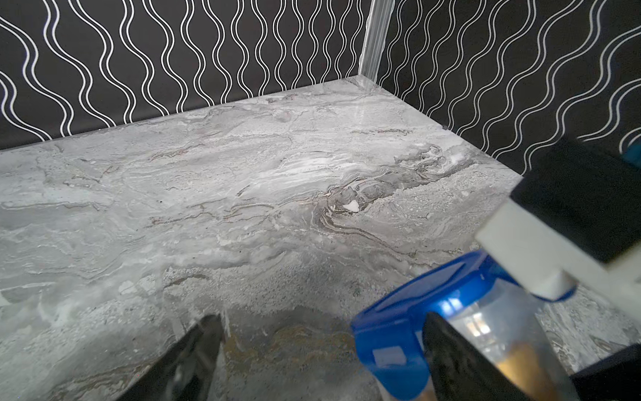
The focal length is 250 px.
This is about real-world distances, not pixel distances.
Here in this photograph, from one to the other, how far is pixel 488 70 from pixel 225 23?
1.535 ft

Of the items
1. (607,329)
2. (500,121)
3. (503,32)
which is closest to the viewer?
(607,329)

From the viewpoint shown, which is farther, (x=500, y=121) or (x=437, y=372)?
(x=500, y=121)

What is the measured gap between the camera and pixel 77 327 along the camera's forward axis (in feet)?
0.678

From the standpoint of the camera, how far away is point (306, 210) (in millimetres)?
312

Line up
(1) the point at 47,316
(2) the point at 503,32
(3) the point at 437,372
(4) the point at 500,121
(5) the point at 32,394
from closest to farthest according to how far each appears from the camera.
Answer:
(3) the point at 437,372
(5) the point at 32,394
(1) the point at 47,316
(2) the point at 503,32
(4) the point at 500,121

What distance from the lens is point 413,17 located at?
518 millimetres

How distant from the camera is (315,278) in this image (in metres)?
0.255

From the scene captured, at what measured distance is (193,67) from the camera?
410 millimetres

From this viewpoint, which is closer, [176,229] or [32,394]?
[32,394]

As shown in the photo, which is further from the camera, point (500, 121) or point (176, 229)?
point (500, 121)

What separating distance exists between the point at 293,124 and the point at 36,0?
13.31 inches

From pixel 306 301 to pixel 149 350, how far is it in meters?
0.130

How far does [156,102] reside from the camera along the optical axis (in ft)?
1.342

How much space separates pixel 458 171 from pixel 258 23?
0.421 meters

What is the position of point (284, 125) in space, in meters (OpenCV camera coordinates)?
(-0.064, -0.126, 0.431)

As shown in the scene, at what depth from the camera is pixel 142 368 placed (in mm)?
195

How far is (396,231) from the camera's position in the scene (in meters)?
0.307

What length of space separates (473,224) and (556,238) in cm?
27.8

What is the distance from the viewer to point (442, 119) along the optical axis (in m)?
0.537

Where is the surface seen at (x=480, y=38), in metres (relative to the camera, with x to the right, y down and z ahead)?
(0.288, -0.273, 0.430)

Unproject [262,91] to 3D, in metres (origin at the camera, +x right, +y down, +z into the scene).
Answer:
(-0.122, -0.215, 0.509)

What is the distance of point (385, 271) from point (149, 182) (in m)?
0.303
